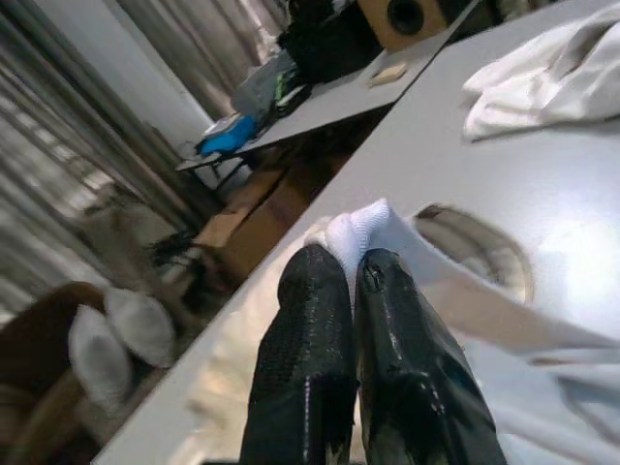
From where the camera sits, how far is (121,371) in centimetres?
101.5

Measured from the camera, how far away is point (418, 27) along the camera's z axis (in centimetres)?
104.7

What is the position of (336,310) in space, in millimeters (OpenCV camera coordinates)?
(5, 13, 70)

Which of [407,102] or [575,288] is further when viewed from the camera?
[407,102]

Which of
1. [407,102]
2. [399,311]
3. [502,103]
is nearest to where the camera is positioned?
[399,311]

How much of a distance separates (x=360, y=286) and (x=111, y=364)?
1.109m

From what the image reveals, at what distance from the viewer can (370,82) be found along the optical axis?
102.8 centimetres

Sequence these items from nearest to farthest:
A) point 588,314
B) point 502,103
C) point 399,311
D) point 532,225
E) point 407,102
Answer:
1. point 399,311
2. point 588,314
3. point 532,225
4. point 502,103
5. point 407,102

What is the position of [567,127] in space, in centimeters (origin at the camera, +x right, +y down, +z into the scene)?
(30.4, -13.1, 45.8)

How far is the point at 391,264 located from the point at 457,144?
55.3 cm

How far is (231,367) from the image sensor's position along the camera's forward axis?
0.370 m

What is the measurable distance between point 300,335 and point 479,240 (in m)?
0.315

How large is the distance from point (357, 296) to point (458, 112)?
0.648 meters

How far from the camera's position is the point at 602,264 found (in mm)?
316

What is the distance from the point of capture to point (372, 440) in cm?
6.8

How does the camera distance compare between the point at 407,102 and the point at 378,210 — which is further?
the point at 407,102

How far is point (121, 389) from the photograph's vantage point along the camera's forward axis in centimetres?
100.1

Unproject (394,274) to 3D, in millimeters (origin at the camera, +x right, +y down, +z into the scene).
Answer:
(17, 7, 78)

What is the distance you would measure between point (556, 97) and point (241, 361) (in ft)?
1.510

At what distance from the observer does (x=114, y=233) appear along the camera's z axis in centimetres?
109.9

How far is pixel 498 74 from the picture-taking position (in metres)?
0.597

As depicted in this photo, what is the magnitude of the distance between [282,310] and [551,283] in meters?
0.334

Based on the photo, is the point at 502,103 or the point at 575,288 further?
the point at 502,103
